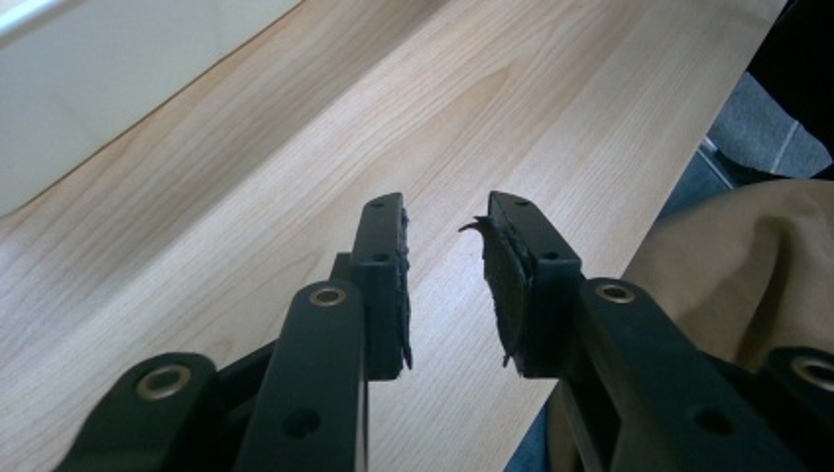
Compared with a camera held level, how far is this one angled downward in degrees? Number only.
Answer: 68
